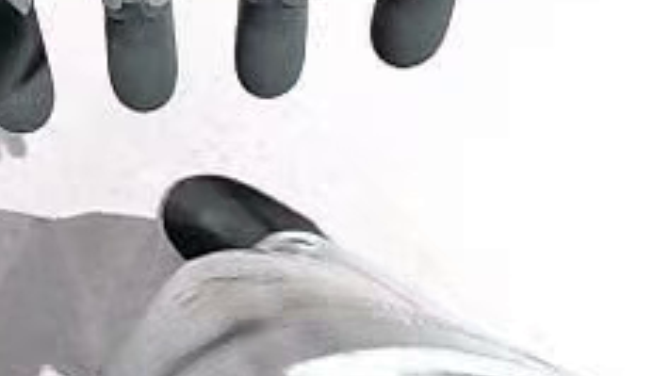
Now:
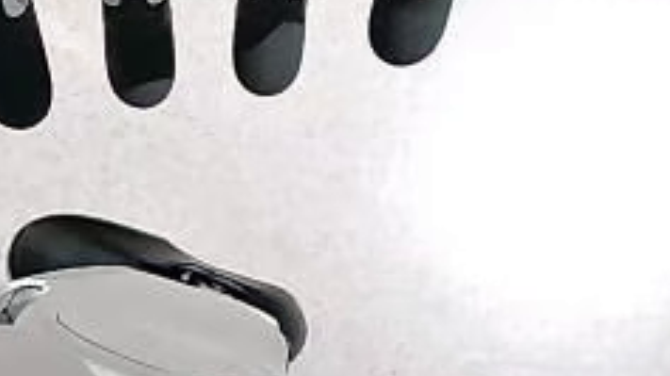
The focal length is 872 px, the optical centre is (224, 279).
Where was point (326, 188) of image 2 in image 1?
[493, 138]
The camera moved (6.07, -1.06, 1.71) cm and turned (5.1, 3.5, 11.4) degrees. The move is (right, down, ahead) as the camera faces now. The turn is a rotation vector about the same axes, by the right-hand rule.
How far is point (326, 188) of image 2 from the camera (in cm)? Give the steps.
Match in image 1: (493, 138)
Lens distortion: small
With the camera's turn undone = (493, 138) rotated by (-5.1, -3.5, -11.4) degrees = (409, 174)
Shift in x = 409 - 326 = 83 px
Pixels from centre = 409 - 224 = 185 px
Depth = (focal length × move right - pixels from centre × move ahead) / shift = (872 × 6.07 - 185 × 1.71) / 83 = (5293.04 - 316.35) / 83 = 4976.69 / 83 = 60.0 cm
